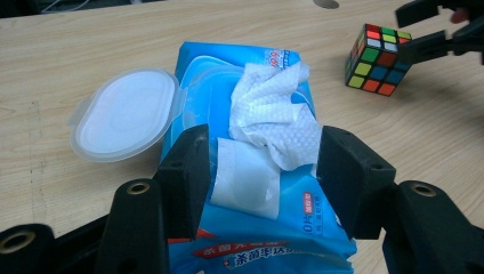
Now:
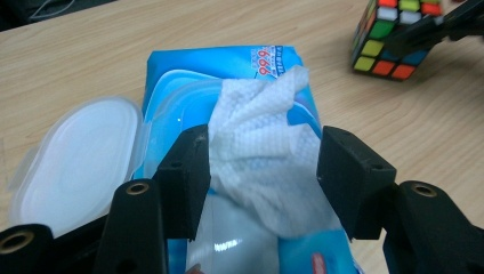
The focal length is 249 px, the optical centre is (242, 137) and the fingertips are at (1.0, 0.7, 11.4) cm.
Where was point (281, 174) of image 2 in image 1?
[285, 132]
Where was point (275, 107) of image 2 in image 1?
[283, 89]
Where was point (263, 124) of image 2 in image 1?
[272, 101]
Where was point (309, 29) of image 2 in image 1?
[310, 47]
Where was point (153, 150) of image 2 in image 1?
[189, 105]
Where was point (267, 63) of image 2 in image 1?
[277, 62]
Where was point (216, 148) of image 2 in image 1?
[234, 116]
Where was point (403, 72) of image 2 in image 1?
[386, 90]
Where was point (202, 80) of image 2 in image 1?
[226, 65]
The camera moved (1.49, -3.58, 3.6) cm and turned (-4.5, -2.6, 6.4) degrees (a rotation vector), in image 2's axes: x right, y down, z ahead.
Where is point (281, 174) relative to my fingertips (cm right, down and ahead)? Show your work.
In image 1: (285, 132)
Lens distortion: small
With the camera's turn undone = (285, 132) rotated by (4.5, 2.6, -6.4) degrees = (295, 107)
Shift in y = 107 - 174 = -67 px
Pixels from centre = 107 - 137 = -30 px
Depth = (focal length · move down - pixels from centre · move ahead) / shift = (249 · (-3.58) - (-30) · 3.6) / (-67) = (-891.42 - (-108)) / (-67) = -783.42 / (-67) = 11.7 cm
Right of the camera = (x - centre x) · depth / focal length = (281 - 242) · 11.7 / 249 = 1.8 cm
Down from the camera = (y - centre y) · depth / focal length = (174 - 137) · 11.7 / 249 = 1.7 cm
Offset = (right, down, depth) - fingertips = (1.8, 1.7, 11.7) - (1.0, 0.7, 11.4) = (0.8, 1.0, 0.3) cm
Between the fingers? maybe
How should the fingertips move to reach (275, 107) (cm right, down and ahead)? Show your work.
In image 1: (283, 89)
Lens distortion: small
With the camera's turn undone = (283, 89) rotated by (4.5, 2.6, -6.4) degrees = (289, 63)
Shift in y = 63 - 107 = -44 px
Pixels from centre = 63 - 137 = -74 px
Depth = (focal length · move down - pixels from centre · move ahead) / shift = (249 · (-3.58) - (-74) · 3.6) / (-44) = (-891.42 - (-266.4)) / (-44) = -625.02 / (-44) = 14.2 cm
Right of the camera = (x - centre x) · depth / focal length = (275 - 242) · 14.2 / 249 = 1.9 cm
Down from the camera = (y - centre y) · depth / focal length = (107 - 137) · 14.2 / 249 = -1.7 cm
Offset = (right, down, depth) - fingertips = (1.9, -1.7, 14.2) - (1.0, 0.7, 11.4) = (0.9, -2.4, 2.8) cm
Between the fingers? no
